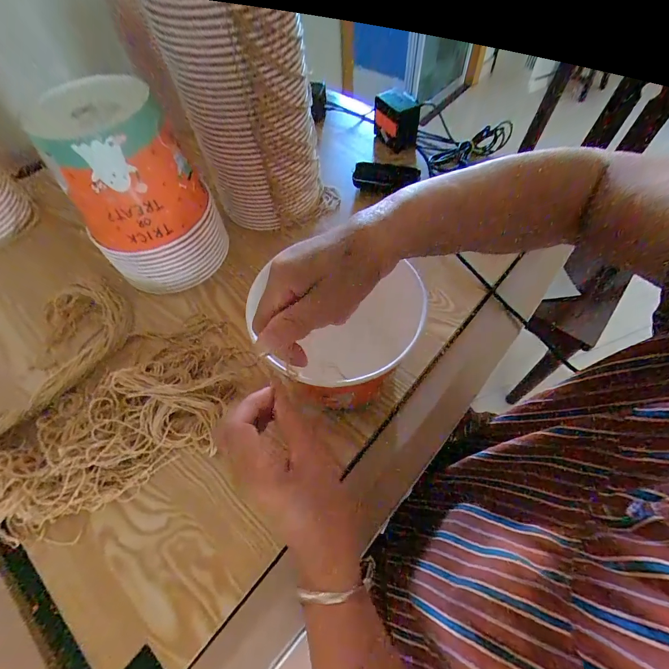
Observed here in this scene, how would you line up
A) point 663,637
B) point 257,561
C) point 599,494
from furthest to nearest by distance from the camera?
point 257,561 → point 599,494 → point 663,637

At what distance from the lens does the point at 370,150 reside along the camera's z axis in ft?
2.361

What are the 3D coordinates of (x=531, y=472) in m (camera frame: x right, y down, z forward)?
(0.178, 0.125, 0.315)

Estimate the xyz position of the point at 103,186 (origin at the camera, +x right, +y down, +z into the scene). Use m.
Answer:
(-0.244, -0.156, 0.367)

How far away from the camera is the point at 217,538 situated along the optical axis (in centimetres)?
34.8

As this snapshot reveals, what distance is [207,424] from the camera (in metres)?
0.382

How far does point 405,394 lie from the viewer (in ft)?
1.358

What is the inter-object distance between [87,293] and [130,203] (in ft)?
0.576

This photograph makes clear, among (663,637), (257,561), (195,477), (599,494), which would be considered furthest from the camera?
(195,477)

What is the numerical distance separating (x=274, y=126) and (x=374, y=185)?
0.724 ft

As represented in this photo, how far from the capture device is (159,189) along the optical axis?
40.3cm

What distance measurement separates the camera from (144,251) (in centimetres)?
43.6

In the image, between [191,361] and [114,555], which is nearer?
[114,555]

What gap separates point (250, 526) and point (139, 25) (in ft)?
1.857

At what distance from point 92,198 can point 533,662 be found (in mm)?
543

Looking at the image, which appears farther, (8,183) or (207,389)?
(8,183)

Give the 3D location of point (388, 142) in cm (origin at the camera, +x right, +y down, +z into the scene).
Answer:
(11.1, -39.5, 71.6)

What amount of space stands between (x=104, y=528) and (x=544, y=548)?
40.1cm

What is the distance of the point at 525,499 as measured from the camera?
30.8 cm

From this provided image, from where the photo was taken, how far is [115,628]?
31.5 centimetres

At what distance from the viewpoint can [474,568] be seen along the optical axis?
0.940 ft

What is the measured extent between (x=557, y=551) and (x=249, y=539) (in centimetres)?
26.8

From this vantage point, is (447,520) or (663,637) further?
(447,520)
